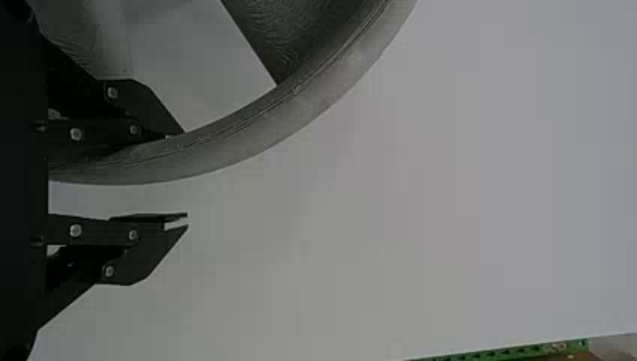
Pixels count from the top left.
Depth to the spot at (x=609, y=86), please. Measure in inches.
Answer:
around 8.1 inches
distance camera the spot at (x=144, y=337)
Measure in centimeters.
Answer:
around 23.3 centimeters
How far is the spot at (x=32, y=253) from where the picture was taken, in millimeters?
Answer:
around 73 millimeters
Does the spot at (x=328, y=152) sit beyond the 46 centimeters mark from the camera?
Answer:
no
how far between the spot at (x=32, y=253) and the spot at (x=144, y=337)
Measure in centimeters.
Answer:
around 19.6 centimeters
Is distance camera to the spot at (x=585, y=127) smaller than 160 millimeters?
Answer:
no
